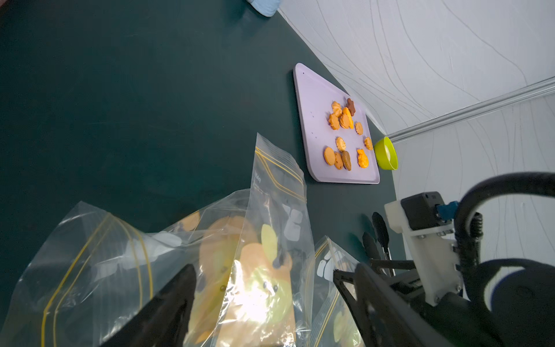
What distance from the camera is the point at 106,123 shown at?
18.6 centimetres

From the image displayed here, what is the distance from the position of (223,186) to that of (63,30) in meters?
0.207

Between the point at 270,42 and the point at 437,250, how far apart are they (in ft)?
1.365

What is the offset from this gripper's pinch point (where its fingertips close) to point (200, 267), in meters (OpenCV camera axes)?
(-0.074, 0.043, 0.099)

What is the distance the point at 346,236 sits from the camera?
0.436 meters

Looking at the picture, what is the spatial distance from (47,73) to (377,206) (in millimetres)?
692

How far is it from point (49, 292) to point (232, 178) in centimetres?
17.9

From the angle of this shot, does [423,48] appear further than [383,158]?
No

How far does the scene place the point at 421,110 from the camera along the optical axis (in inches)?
29.19

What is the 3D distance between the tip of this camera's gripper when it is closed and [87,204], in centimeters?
17.4

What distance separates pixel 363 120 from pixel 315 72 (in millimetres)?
268

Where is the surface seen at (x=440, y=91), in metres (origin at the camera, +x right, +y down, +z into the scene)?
(0.559, -0.239, 0.655)

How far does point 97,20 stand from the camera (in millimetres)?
200

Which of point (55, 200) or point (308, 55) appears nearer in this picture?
point (55, 200)

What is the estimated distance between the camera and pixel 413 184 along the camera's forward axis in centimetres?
77.0

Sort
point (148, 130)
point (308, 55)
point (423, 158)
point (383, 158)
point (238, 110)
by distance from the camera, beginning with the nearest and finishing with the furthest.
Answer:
point (148, 130)
point (238, 110)
point (308, 55)
point (383, 158)
point (423, 158)

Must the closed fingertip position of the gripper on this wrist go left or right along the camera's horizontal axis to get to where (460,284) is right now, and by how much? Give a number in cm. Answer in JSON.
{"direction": "right", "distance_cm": 16.6}

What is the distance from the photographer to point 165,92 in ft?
0.760

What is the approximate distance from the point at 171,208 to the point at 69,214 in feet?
0.248

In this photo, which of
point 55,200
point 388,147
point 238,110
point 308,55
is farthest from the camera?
point 388,147

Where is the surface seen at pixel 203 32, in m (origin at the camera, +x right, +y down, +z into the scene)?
(-0.106, -0.188, 0.289)

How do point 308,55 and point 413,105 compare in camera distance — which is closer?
point 308,55

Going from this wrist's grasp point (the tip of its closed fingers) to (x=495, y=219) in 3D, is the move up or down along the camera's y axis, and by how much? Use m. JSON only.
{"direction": "down", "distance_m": 0.096}

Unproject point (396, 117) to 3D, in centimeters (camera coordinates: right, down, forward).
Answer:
(49.4, -18.9, 78.5)

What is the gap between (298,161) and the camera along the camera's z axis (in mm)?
375

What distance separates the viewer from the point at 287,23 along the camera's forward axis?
473 mm

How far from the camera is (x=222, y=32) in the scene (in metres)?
0.317
